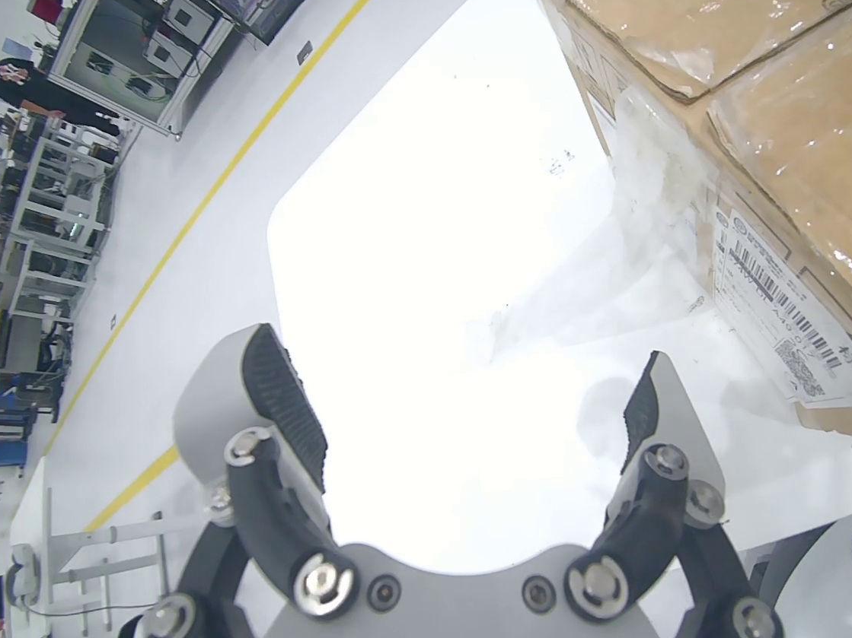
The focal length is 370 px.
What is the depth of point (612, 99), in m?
0.170
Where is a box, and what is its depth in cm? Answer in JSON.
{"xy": [655, 73], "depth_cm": 12.0}
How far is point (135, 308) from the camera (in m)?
2.636
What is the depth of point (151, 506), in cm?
198.4
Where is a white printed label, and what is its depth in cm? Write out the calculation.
Location: (798, 341)
Endpoints: (715, 232), (848, 406)
Apparent size = sqrt((848 - 715)**2 + (406 - 232)**2) = 219 px
True size ~ 8.2 cm
Distance from the camera = focal length * true size / apparent size = 370 * 8.2 / 219 = 13.9 cm
